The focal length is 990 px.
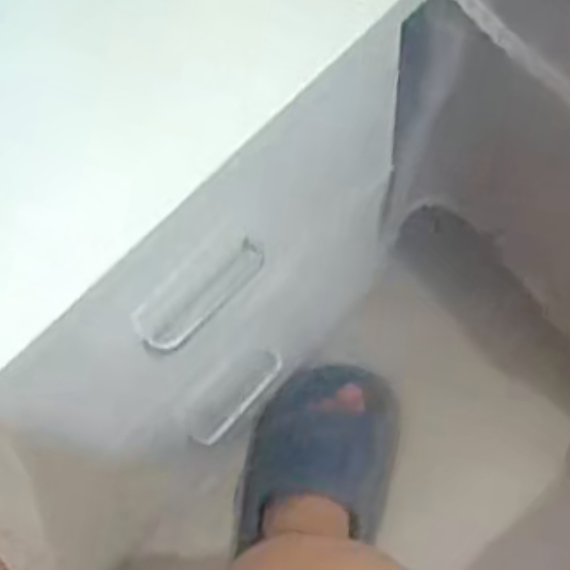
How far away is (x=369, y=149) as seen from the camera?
2.467 ft

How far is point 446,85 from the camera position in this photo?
2.479 feet

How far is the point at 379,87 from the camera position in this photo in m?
0.693

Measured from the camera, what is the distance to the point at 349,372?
0.934 meters

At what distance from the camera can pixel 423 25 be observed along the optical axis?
0.729 m

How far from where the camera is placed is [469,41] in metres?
0.720

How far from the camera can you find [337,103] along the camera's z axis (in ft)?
2.129

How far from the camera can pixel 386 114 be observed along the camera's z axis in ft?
2.419

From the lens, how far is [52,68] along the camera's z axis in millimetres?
710
